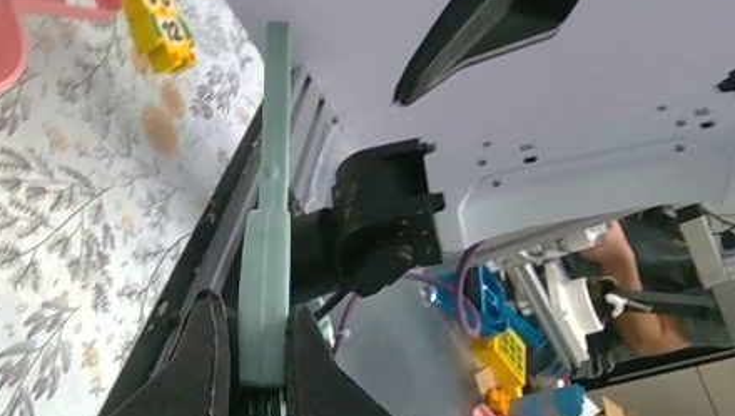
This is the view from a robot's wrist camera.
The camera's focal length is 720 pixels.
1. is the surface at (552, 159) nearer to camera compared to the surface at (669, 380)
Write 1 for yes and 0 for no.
1
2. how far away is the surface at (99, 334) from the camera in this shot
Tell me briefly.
The depth of the surface at (99, 334) is 37.7cm.
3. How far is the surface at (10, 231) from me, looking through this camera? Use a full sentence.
The estimated depth of the surface at (10, 231) from the camera is 34.6cm.
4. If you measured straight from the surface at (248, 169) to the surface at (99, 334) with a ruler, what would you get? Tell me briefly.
The surface at (248, 169) and the surface at (99, 334) are 25.2cm apart.
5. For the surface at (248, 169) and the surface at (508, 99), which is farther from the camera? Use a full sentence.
Ranking the surface at (248, 169) and the surface at (508, 99) by depth, the farther comes out as the surface at (508, 99).
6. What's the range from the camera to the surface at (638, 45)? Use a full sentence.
The distance from the camera to the surface at (638, 45) is 74.6cm.
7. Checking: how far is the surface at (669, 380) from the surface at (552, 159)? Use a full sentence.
A string stretched from the surface at (669, 380) to the surface at (552, 159) would measure 443.9cm.
